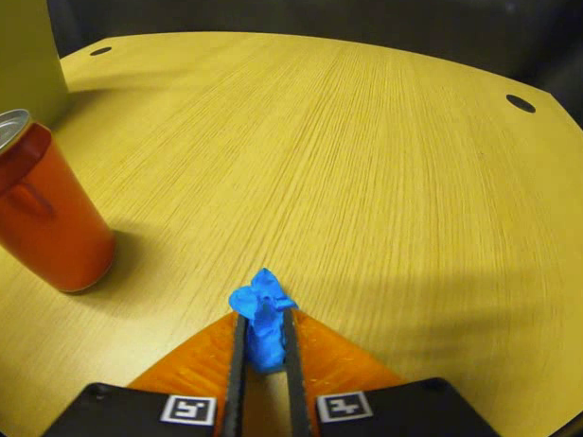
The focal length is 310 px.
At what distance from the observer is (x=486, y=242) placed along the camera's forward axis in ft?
0.68

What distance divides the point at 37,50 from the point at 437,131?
20.11 inches

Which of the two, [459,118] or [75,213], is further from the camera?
[459,118]

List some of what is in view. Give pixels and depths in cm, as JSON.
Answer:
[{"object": "wooden table", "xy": [377, 195], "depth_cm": 23.6}, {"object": "blue crumpled paper", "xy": [264, 318], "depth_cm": 14.4}, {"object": "red pop can", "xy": [31, 204], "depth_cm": 10.8}]

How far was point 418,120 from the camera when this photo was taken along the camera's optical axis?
31.4cm

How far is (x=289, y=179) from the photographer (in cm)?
24.4

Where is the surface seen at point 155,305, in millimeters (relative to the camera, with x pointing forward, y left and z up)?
(168, 83, -64)

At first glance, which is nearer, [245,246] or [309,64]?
[245,246]

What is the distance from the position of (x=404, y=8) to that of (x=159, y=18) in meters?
0.59

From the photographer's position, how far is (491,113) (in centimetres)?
34.5

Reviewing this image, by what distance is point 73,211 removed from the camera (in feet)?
0.45

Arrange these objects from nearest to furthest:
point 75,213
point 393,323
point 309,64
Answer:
1. point 75,213
2. point 393,323
3. point 309,64

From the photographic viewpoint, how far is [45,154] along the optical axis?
0.11 metres

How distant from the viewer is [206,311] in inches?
6.64

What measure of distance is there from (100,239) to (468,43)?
0.71m

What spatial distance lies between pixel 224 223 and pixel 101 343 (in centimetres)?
13.0

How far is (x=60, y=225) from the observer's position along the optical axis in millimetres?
129

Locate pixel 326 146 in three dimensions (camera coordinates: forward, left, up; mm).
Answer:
(274, -34, 77)
